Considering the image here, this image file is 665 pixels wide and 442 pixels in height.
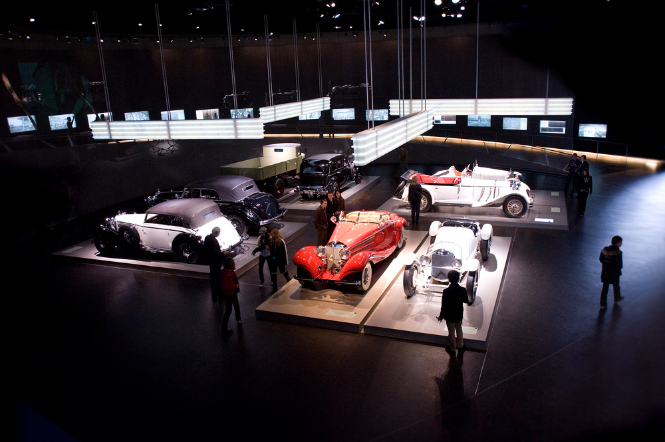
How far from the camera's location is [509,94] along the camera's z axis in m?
21.1

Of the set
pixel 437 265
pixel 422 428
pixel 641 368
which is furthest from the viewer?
pixel 437 265

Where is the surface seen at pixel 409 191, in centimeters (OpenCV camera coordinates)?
(229, -86, 1346)

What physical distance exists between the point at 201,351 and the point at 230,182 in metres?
7.25

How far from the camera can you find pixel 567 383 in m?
2.80

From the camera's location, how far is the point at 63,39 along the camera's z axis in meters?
15.1

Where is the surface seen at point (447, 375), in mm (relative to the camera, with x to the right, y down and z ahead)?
(1632, 2192, 6445)

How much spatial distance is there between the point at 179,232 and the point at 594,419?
9910mm

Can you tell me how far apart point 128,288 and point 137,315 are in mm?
1540

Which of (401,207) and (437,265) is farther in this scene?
(401,207)

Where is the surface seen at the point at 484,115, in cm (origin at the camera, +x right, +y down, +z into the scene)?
(757, -523, 2269)

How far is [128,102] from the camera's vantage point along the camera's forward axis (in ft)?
64.5

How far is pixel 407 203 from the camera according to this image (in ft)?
51.3

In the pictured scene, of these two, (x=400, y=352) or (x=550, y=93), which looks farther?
(x=550, y=93)

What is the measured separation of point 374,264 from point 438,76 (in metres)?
15.2

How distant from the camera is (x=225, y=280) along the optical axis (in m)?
7.84

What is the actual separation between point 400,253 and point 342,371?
191 inches

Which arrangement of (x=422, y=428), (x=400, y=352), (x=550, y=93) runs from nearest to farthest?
(x=422, y=428) → (x=400, y=352) → (x=550, y=93)

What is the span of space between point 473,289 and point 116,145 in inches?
584

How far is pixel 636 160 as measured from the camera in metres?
3.69

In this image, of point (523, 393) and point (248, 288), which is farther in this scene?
point (248, 288)

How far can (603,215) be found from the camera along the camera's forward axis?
13.0m

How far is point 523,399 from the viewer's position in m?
5.66
